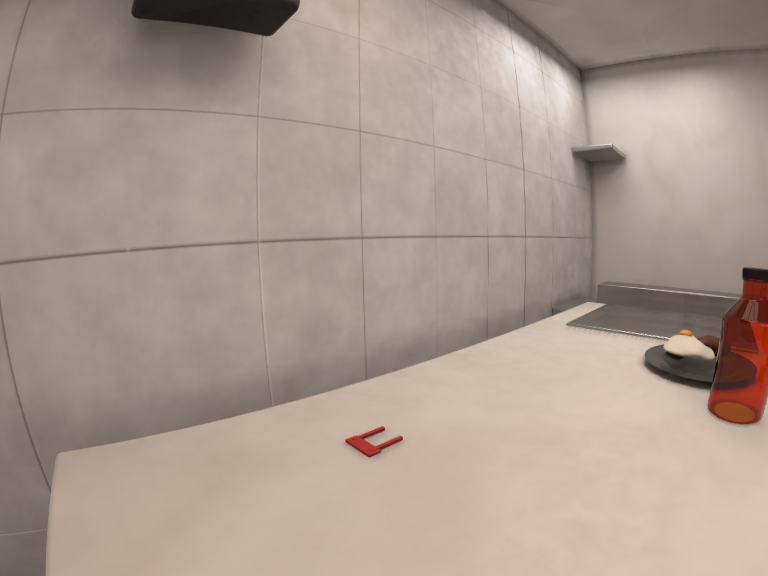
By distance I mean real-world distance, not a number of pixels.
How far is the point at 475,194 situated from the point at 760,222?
5.602 ft

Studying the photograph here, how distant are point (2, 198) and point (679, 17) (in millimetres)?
2592

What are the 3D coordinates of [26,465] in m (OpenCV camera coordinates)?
(-0.767, 0.381, 0.497)

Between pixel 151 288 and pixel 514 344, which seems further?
pixel 514 344

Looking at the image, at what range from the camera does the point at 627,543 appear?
312mm

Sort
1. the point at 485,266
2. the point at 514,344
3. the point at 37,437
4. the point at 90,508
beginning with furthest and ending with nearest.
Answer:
the point at 485,266, the point at 514,344, the point at 37,437, the point at 90,508

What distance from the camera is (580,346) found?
3.619 ft

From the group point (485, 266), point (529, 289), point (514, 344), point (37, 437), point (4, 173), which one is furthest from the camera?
point (529, 289)

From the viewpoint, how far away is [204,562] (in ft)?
1.045

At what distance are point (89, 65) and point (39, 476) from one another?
884mm

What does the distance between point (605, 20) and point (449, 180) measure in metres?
1.363

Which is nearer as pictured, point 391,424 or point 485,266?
point 391,424

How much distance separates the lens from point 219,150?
2.489 ft

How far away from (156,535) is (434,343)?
40.68 inches

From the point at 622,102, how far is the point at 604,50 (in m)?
0.353

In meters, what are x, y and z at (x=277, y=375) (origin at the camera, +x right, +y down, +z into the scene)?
(-0.264, 0.216, 0.904)

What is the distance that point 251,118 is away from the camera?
2.612 feet

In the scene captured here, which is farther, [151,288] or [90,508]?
[151,288]

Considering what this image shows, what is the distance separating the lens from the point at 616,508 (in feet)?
1.241

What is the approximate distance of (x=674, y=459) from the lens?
448mm

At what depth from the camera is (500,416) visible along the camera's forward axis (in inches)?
27.25

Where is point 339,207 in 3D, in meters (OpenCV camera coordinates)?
(-0.116, -0.211, 0.980)

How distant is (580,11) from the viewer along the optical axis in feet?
4.461
